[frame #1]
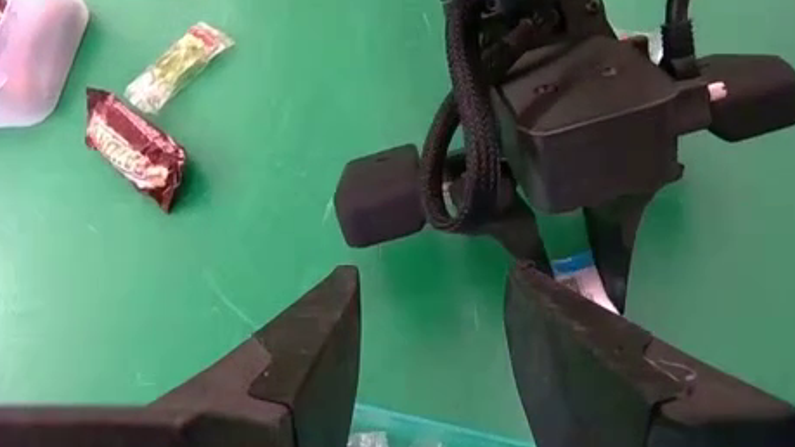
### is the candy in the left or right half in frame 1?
left

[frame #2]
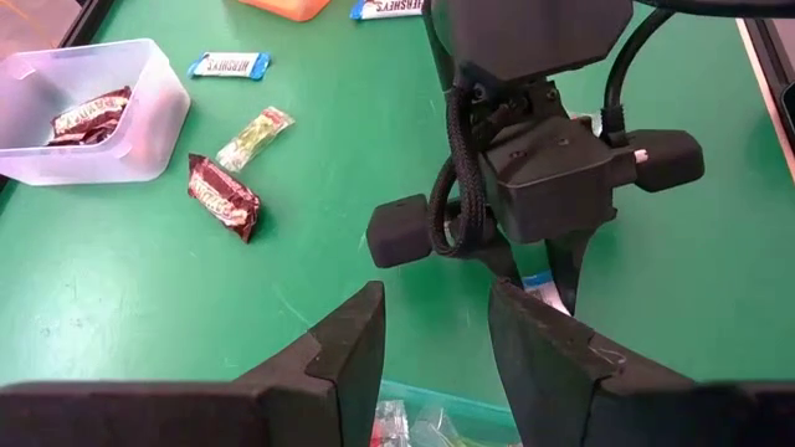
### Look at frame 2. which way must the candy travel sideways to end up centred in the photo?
right

